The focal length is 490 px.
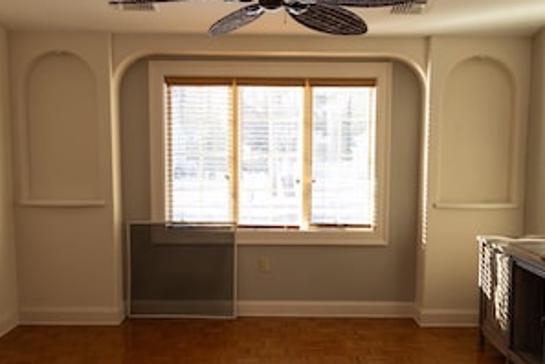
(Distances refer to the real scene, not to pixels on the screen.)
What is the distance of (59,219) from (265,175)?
1867 millimetres

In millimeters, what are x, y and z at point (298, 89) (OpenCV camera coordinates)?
(239, -834, 4519)

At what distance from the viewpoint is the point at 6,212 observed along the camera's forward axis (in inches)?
167

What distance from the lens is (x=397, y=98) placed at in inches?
178

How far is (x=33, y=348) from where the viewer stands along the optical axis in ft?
12.4

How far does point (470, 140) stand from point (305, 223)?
1648 millimetres

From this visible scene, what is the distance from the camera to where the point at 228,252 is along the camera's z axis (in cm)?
452

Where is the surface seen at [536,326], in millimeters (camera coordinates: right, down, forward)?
(1770, 969, 3209)

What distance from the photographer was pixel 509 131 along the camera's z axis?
433 cm

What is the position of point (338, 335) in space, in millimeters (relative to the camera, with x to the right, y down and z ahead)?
(556, 1289, 4038)

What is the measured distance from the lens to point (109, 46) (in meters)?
4.27

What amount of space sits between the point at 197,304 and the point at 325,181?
1.65 meters

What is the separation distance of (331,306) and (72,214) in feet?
8.17

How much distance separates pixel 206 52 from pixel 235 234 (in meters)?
1.63

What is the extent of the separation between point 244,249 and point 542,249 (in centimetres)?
250

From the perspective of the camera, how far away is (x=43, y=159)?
442 centimetres

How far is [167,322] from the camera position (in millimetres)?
4398

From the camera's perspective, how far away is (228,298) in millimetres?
4511
